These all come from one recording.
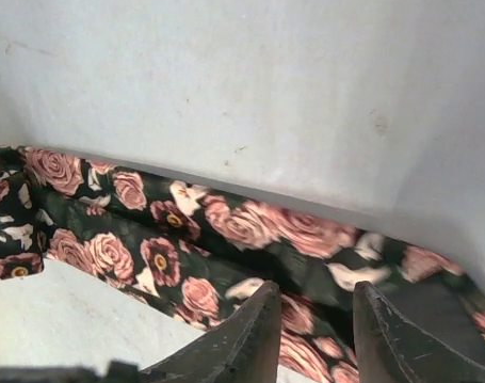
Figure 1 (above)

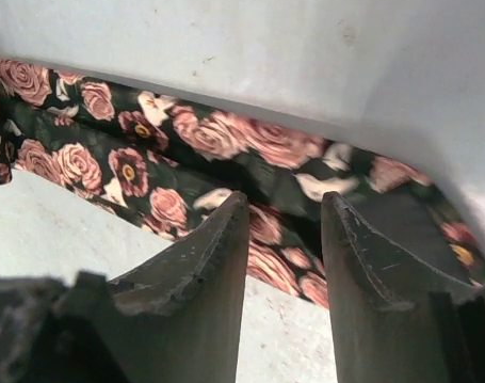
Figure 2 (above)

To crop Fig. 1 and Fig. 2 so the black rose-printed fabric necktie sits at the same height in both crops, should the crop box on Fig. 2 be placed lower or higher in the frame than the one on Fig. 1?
higher

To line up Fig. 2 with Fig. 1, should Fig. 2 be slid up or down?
down

